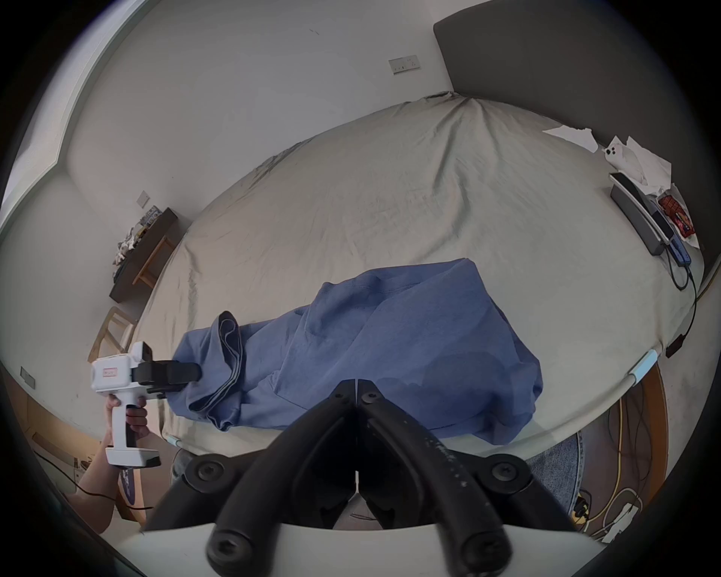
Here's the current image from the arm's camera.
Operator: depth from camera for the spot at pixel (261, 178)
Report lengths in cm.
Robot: 89.9 cm.
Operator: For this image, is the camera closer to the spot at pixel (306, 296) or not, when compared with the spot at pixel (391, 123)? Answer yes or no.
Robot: Yes.
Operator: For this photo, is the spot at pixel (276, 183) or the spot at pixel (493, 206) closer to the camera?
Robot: The spot at pixel (493, 206).
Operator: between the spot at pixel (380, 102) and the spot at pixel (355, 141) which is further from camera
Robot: The spot at pixel (380, 102).
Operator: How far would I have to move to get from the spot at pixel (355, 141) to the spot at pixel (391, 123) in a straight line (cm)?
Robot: 18.8 cm.
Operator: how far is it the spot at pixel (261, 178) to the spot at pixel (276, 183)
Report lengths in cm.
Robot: 29.9 cm.
